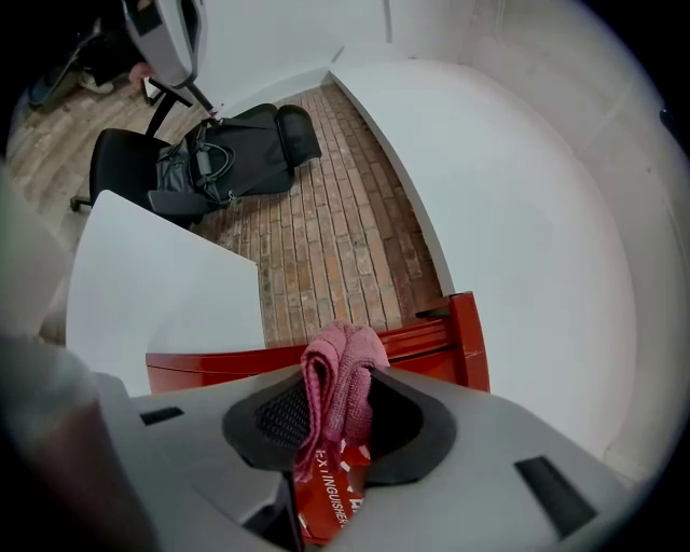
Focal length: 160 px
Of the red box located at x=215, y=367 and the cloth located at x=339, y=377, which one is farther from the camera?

red box

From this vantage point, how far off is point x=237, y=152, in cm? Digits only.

57.7

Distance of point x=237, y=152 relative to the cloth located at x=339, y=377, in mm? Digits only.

969

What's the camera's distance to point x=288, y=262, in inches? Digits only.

26.2

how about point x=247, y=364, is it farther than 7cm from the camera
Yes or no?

yes

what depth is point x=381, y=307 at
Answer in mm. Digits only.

561

